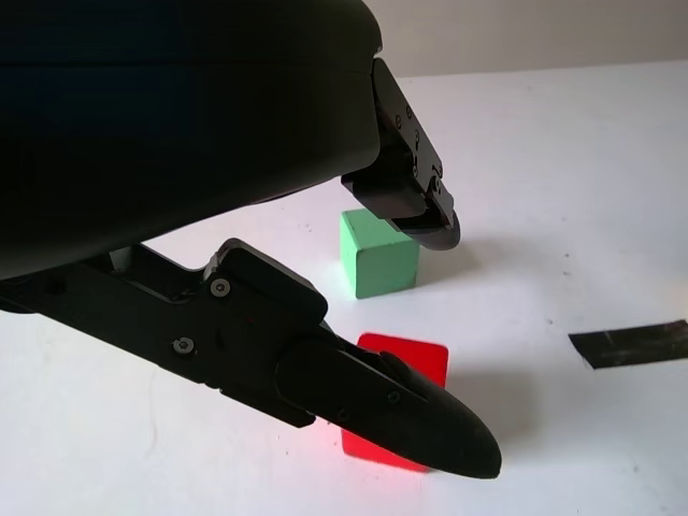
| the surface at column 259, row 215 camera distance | 386 mm. |
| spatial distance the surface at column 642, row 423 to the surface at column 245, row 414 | 234 mm. |
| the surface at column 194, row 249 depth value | 358 mm. |
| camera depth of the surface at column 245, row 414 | 254 mm. |
